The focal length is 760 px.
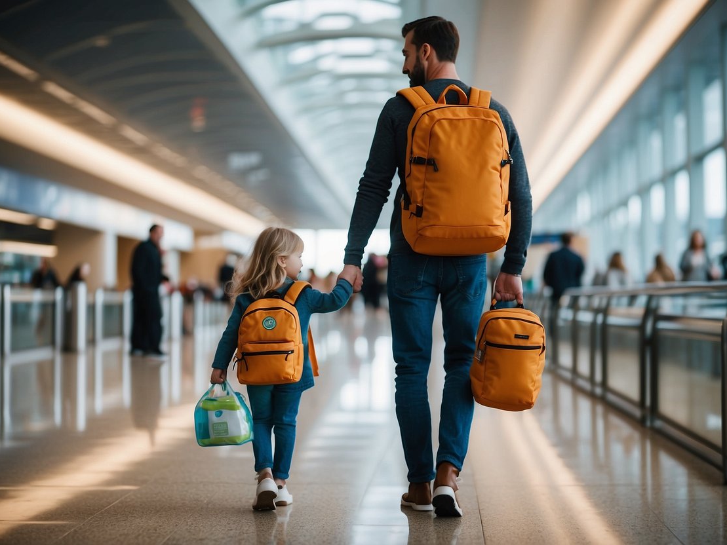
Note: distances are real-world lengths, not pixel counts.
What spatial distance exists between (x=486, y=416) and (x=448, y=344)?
113 inches

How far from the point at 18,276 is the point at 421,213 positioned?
24724 millimetres

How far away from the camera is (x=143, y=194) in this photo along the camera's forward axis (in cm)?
2524

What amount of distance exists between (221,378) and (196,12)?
8.89 metres

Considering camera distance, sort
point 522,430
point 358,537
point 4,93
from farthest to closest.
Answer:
point 4,93
point 522,430
point 358,537

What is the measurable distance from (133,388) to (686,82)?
12.4 metres

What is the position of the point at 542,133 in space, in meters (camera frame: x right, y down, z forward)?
(4.97, -3.87, 21.16)

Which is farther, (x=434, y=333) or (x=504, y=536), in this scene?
(x=434, y=333)

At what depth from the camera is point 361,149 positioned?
1158 inches

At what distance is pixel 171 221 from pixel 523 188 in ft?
108

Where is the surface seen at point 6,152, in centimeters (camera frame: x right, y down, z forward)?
(-812, -272, 1715)

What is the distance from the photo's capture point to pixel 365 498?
3.12 m

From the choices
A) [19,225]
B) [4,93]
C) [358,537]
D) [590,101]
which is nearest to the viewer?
[358,537]

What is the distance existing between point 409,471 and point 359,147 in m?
26.7

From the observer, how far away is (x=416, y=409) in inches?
112

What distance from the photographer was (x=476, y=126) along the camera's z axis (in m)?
2.66

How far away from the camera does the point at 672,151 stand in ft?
58.1

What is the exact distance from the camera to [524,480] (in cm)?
353

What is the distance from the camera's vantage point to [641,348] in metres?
5.36

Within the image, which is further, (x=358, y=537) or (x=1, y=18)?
(x=1, y=18)

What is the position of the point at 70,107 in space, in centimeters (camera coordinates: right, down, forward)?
(-593, -334, 1530)

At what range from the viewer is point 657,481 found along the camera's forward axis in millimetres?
3515

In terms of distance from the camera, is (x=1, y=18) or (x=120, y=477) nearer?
(x=120, y=477)
